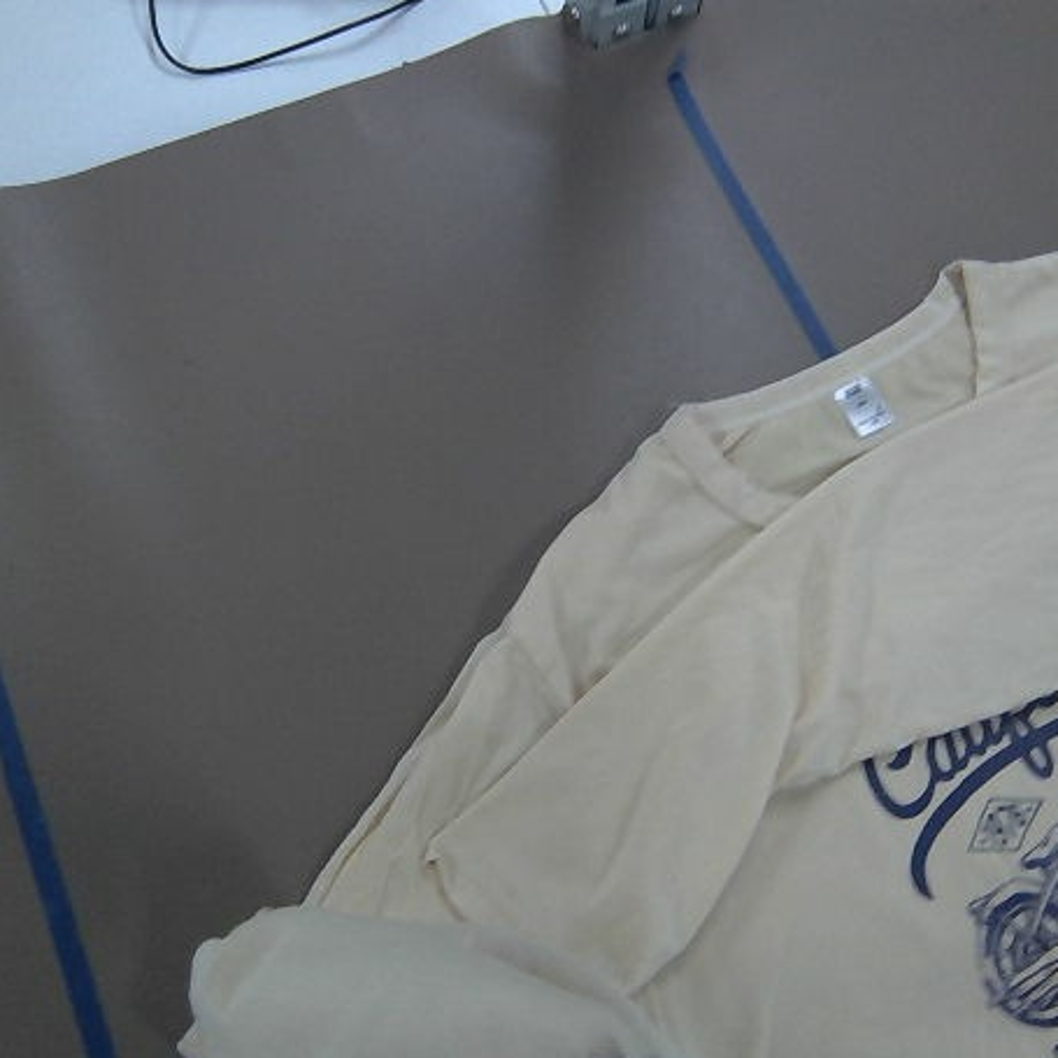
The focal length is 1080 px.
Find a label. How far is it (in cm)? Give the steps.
Location: (859, 398)
Opposite edges: (848, 382), (879, 431)
Size in the image = √((879 - 848)² + (431 - 382)²) = 58 px
Real size ≈ 2.8 cm
Distance from the camera = focal length × real size / size in the image = 1080 × 2.8 / 58 = 52.1 cm
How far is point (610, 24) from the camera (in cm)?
54.9
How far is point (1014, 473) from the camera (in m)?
0.504
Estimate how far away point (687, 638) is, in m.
0.468
